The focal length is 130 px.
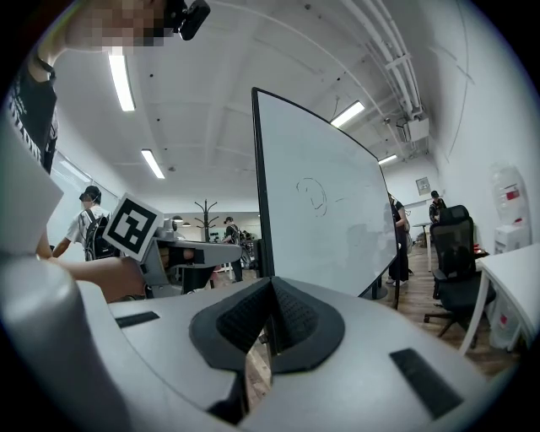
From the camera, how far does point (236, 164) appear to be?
4.317 meters

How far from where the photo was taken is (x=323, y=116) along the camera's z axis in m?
2.494

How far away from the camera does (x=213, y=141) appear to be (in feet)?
10.237

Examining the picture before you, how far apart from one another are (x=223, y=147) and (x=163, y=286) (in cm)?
411.7

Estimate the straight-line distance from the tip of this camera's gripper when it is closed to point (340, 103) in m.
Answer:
3.496

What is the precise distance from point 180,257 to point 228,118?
11.274 ft

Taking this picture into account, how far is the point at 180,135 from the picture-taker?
8.577 feet

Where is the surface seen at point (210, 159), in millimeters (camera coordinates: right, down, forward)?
(-2029, -1817, 3831)

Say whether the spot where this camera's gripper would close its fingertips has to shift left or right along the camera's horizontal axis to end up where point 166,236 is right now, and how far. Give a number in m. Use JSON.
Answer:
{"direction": "left", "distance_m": 0.126}

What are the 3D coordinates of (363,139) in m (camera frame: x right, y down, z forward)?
(2.710, -2.199, 2.948)

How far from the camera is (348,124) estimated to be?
2.462 meters

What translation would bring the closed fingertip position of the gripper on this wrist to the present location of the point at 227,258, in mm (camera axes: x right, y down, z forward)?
(-57, 12, 67)

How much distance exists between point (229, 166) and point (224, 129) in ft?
5.373

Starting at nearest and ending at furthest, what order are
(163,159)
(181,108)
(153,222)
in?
(153,222) → (181,108) → (163,159)

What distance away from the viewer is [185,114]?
2.086 meters

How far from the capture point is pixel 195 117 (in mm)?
2264

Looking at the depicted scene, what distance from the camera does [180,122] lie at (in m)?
2.250

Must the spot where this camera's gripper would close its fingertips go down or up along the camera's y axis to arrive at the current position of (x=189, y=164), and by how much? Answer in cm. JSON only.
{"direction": "up", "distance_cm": 177.8}

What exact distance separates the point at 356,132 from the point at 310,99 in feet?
5.314

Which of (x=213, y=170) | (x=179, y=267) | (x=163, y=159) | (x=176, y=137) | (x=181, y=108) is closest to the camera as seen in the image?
(x=179, y=267)

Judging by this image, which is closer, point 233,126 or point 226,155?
point 233,126

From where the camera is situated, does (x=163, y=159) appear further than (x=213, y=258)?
Yes

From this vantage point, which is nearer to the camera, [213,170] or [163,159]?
[163,159]

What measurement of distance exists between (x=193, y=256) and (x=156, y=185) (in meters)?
6.126

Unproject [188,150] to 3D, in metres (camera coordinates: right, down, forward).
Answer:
(-2.478, -1.909, 3.192)

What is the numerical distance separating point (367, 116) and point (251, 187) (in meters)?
4.843

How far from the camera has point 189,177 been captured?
4.435 meters
